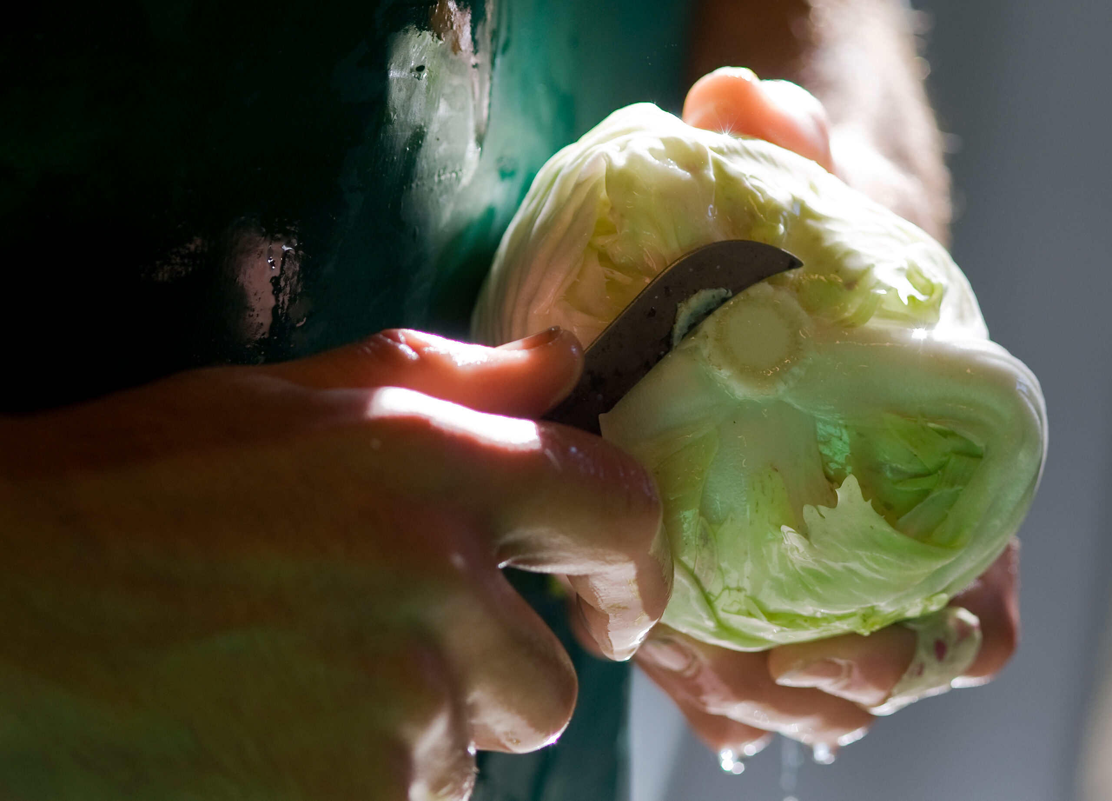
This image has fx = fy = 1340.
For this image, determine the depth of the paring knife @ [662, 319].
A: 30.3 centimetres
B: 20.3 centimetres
A
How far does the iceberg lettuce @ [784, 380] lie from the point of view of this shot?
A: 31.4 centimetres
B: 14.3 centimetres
A
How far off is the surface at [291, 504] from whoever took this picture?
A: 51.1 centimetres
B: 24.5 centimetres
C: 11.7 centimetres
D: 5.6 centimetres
B
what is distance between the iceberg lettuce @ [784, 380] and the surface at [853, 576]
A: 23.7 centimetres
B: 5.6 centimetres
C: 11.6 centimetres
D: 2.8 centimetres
B
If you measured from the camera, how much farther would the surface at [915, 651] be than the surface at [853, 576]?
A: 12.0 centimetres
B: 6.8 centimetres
B
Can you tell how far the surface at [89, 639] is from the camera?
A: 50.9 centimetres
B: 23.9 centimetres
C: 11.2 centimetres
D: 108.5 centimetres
B
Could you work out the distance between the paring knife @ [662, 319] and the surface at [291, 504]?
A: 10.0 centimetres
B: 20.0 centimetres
A
